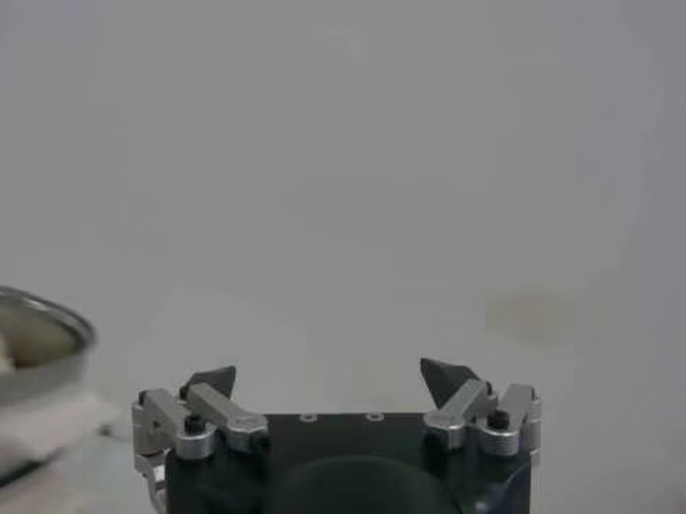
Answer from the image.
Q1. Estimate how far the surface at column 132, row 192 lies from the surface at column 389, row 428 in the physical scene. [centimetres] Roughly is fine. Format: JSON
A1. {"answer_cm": 62}

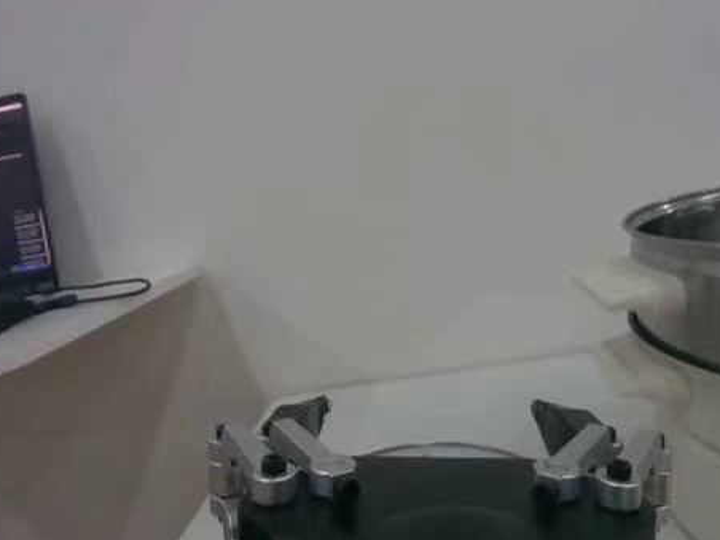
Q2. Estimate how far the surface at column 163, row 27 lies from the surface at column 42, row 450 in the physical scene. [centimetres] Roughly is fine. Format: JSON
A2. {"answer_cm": 66}

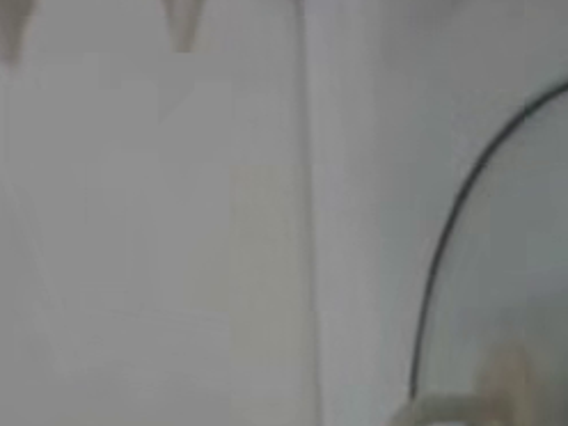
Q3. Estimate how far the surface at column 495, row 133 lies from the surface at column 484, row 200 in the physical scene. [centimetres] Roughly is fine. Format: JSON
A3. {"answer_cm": 3}

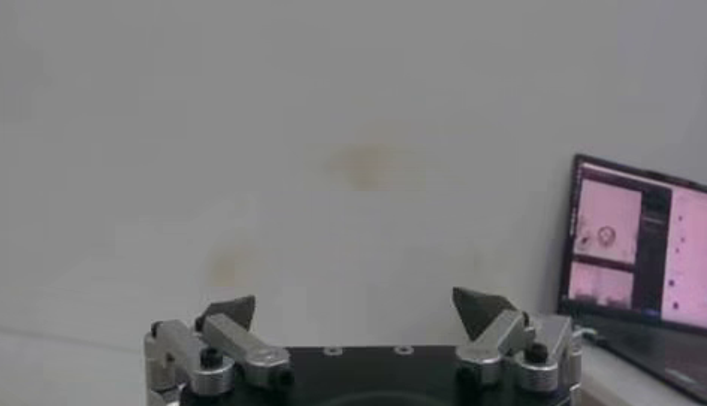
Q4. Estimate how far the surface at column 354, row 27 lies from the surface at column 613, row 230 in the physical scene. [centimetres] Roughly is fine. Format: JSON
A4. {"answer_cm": 51}

